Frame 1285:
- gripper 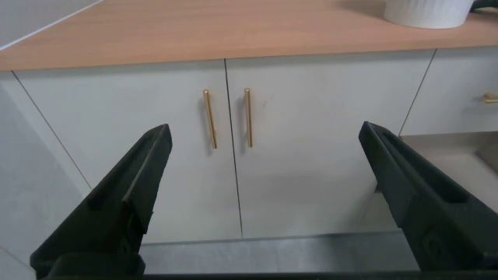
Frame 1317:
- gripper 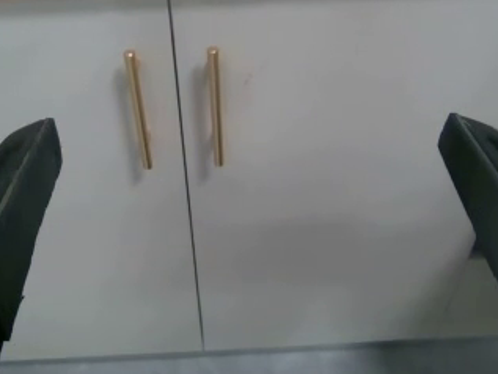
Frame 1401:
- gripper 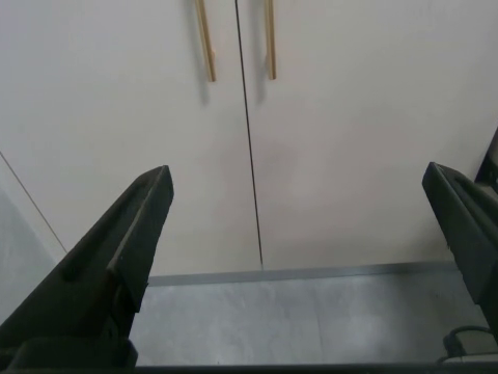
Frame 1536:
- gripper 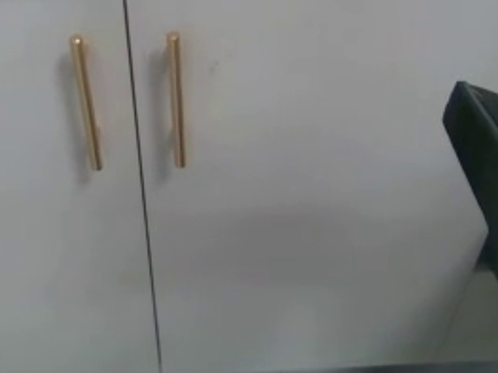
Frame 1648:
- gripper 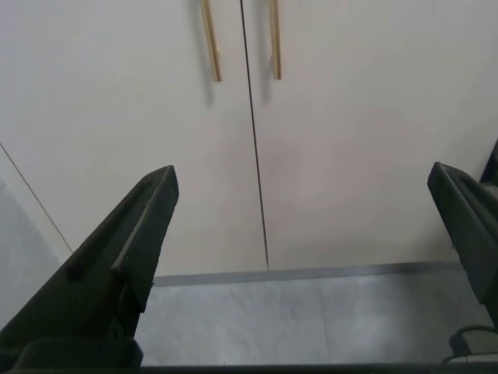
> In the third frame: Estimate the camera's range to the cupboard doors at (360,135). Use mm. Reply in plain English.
That's 497 millimetres.
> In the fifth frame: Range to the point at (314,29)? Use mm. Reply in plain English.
Depth: 401 millimetres.
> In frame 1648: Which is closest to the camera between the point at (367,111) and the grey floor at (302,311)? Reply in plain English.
Closer: the point at (367,111)
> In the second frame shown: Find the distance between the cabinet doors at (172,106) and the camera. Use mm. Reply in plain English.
About 503 millimetres.
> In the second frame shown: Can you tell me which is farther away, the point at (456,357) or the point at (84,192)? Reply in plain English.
The point at (456,357), it's more distant.
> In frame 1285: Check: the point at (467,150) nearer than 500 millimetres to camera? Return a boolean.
false
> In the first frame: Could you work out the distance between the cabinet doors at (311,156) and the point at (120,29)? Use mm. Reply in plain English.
About 493 millimetres.
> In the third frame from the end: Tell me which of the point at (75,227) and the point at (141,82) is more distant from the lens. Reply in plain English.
The point at (75,227).
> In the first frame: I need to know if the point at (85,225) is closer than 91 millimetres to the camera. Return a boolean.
true
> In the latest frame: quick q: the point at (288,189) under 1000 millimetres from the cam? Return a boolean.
true
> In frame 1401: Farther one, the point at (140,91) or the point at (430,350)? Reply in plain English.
The farther one is the point at (430,350).
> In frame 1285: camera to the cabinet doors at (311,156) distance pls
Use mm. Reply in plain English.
594 millimetres, roughly.
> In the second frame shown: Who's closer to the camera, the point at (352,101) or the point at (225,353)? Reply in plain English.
The point at (352,101) is the nearer one.
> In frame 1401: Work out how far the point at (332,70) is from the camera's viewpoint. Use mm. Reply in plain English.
Roughly 434 millimetres from the viewpoint.
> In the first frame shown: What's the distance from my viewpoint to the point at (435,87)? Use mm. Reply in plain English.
The point at (435,87) sits about 490 millimetres away.
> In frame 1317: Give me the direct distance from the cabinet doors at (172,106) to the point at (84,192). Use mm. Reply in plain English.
It's about 154 millimetres.
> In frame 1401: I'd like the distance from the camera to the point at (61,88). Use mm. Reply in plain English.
Depth: 454 millimetres.
